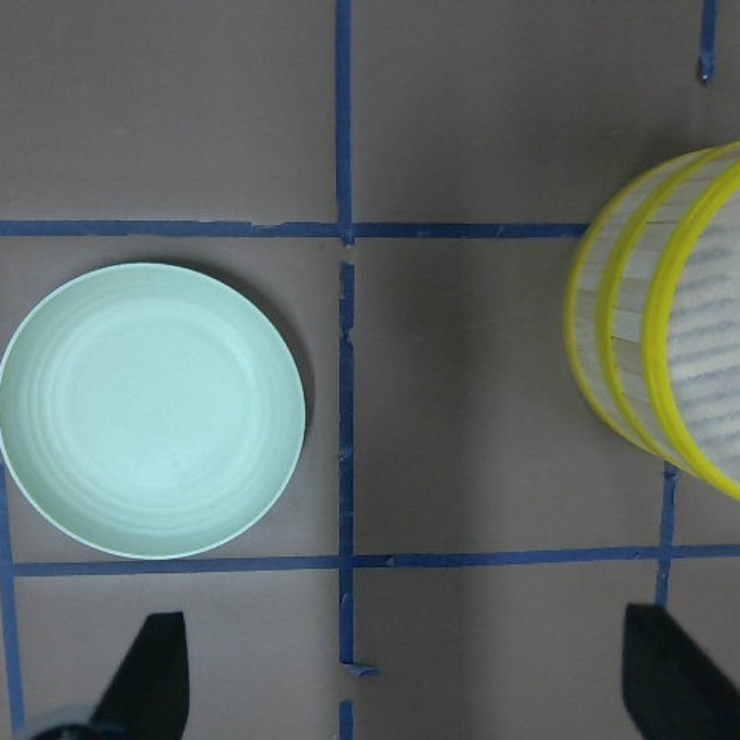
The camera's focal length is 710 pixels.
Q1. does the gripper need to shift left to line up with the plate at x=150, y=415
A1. yes

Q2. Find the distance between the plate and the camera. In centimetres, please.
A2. 49.3 centimetres or so.

